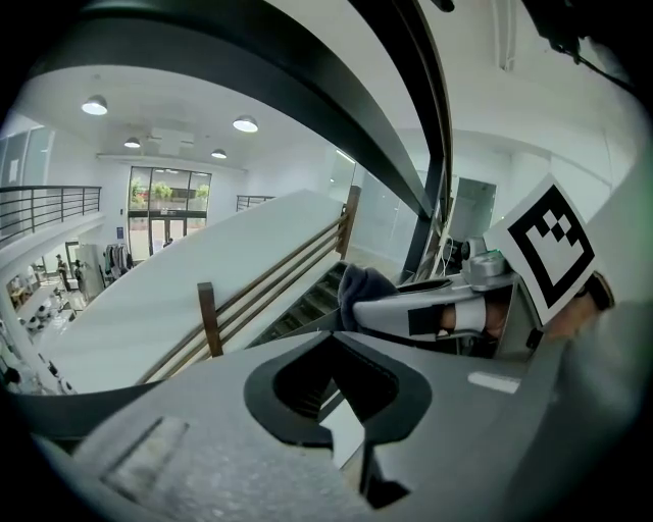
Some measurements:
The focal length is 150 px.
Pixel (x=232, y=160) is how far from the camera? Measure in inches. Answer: The depth is 192.2 inches.
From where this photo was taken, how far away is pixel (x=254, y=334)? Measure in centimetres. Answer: 169.1 centimetres or so.
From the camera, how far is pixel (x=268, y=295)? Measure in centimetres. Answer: Approximately 174.7 centimetres.
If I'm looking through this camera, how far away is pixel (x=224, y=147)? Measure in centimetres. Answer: 424.6 centimetres.
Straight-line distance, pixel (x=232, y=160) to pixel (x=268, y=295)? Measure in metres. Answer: Roughly 6.064 metres.
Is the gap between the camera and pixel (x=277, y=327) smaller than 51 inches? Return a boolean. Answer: False
